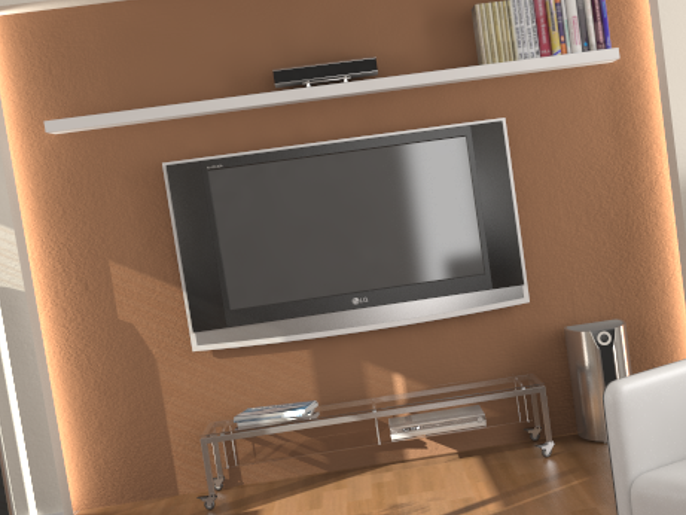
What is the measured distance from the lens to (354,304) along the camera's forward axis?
6215 millimetres

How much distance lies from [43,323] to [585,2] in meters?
2.92

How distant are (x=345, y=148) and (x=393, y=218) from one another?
39 centimetres

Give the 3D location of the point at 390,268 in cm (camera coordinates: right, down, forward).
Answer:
(22, 5, 621)

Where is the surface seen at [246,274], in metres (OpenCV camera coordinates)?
(-0.44, 0.08, 6.21)

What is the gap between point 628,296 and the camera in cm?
630

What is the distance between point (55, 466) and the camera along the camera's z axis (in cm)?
611

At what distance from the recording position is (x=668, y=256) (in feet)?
20.6

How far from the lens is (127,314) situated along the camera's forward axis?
6.32 m

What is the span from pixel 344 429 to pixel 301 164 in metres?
1.28

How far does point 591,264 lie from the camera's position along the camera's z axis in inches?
248

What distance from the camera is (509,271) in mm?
6200

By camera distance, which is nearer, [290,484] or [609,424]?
[609,424]

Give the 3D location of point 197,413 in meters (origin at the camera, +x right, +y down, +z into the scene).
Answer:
(-0.68, 0.74, 6.34)

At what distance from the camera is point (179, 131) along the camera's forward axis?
6273 mm

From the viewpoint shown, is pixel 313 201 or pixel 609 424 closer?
pixel 609 424

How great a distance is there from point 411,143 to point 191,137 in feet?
3.35

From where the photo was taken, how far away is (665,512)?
3.67 m

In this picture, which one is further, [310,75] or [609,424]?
[310,75]

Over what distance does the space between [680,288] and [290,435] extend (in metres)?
2.01

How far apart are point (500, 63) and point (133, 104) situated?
5.59 ft
